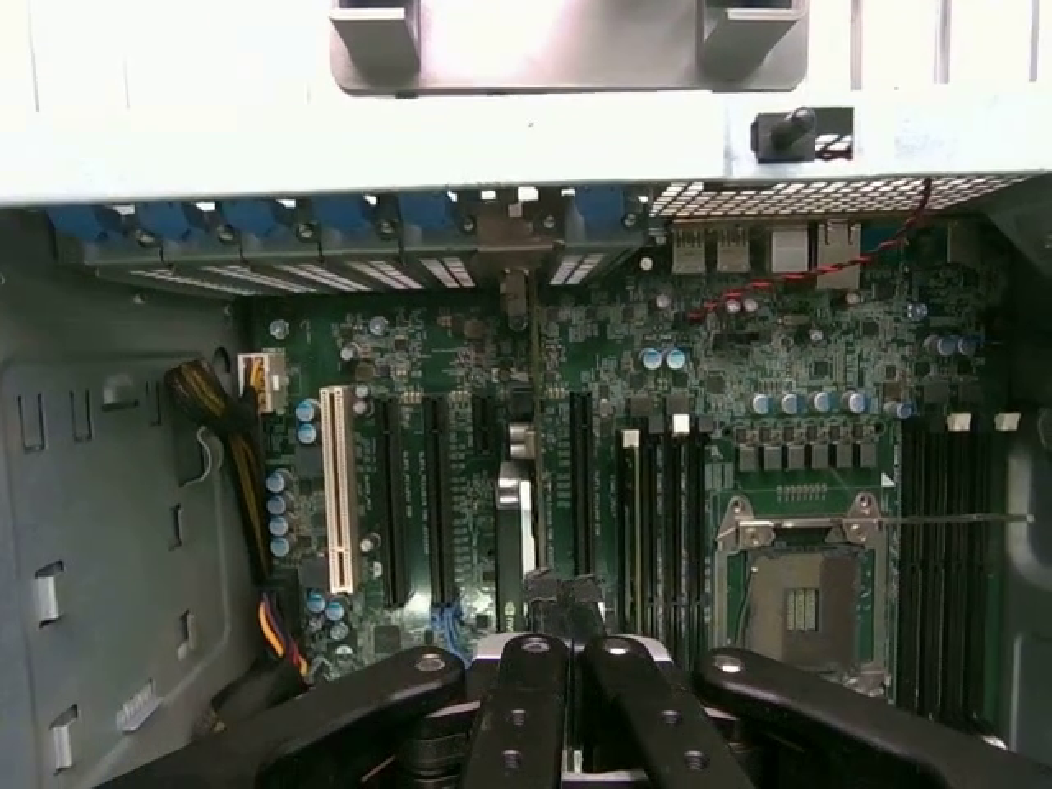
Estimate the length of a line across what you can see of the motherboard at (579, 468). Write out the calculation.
Real size: about 30.8 cm
Opposite edges: (270, 472), (988, 464)
Size in pixels = sqrt((988 - 270)^2 + (472 - 464)^2) = 718 px
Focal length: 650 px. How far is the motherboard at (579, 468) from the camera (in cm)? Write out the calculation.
Distance = focal length * real size / size in pixels = 650 * 30.8 / 718 = 27.9 cm
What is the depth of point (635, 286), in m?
0.272
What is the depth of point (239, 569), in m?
0.265
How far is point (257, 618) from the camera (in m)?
0.278
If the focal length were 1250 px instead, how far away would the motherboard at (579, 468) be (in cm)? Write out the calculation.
Distance = focal length * real size / size in pixels = 1250 * 30.8 / 718 = 53.6 cm
